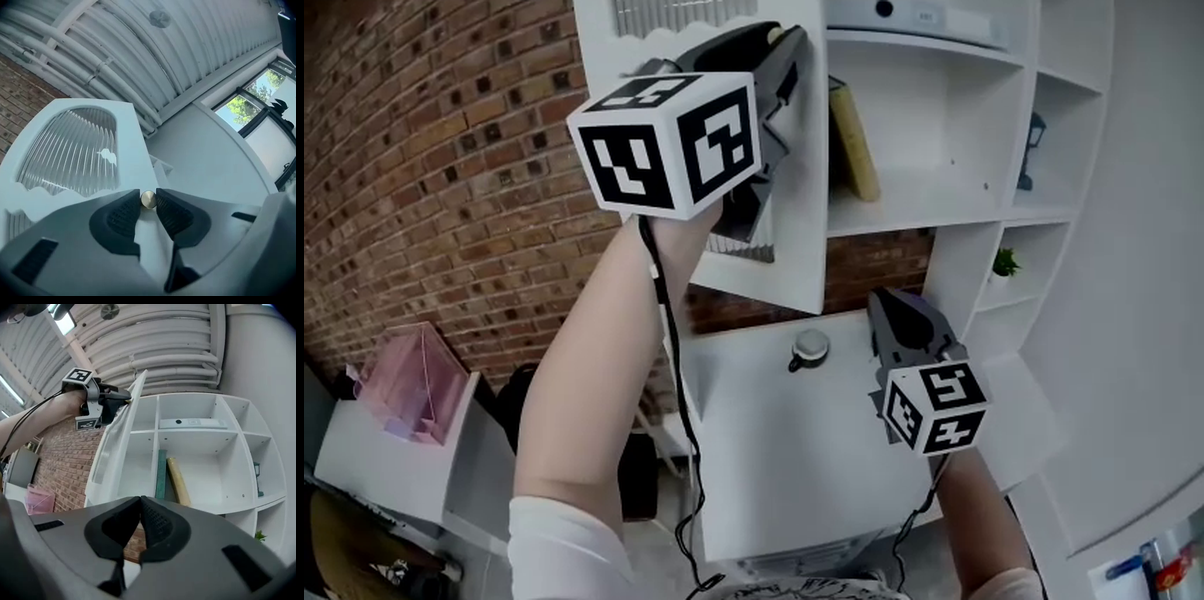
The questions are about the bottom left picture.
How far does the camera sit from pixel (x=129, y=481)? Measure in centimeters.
approx. 56.9 centimeters
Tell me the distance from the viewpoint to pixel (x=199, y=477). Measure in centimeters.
approx. 50.6 centimeters
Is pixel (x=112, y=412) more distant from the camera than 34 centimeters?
no
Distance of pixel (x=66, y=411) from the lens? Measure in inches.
approx. 5.9 inches
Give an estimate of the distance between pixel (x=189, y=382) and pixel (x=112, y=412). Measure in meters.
approx. 1.208 meters
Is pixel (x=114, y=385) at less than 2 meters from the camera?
yes
